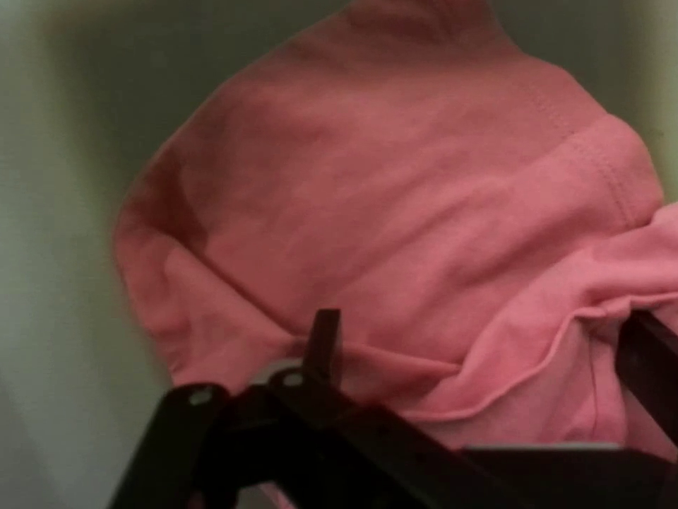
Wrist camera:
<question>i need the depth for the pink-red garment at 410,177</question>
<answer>Depth: 169 millimeters.</answer>
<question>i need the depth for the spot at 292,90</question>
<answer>Depth: 178 millimeters.</answer>
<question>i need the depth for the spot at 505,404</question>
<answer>Depth: 145 millimeters.</answer>
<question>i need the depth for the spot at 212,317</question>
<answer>Depth: 173 millimeters.</answer>
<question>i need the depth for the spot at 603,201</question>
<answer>Depth: 158 millimeters.</answer>
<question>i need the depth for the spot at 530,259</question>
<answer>Depth: 162 millimeters.</answer>
